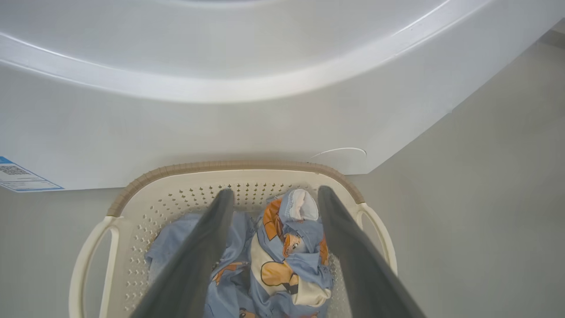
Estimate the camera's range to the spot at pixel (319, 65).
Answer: Around 189 millimetres.
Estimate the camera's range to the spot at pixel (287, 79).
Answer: Around 198 millimetres.
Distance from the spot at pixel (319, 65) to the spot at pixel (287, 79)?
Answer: My estimate is 31 millimetres.
